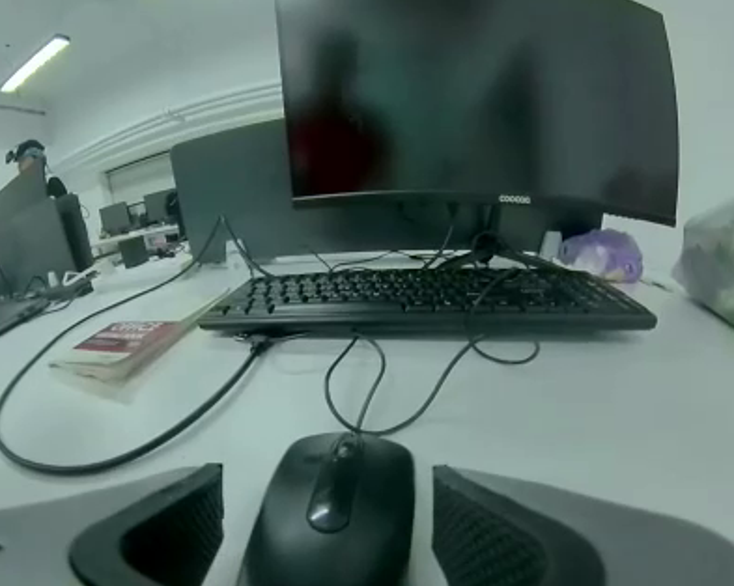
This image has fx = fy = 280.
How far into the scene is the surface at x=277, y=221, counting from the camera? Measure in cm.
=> Its depth is about 48.5 cm.
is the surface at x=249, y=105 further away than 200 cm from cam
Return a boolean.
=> True
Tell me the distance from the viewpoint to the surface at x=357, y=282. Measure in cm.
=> 30.0 cm.
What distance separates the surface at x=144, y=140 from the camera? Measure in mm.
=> 2896 mm.
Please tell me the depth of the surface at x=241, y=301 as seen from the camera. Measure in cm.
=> Approximately 27.1 cm.
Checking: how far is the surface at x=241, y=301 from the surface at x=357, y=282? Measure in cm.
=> roughly 12.4 cm
